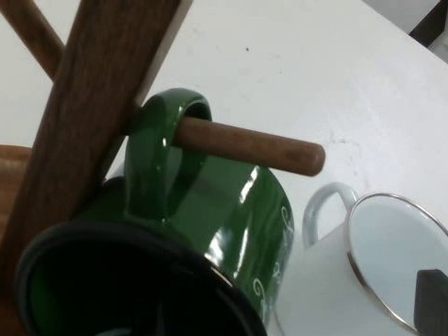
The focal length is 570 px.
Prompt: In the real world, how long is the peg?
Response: Approx. 1.7 inches.

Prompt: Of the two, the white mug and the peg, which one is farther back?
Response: The white mug.

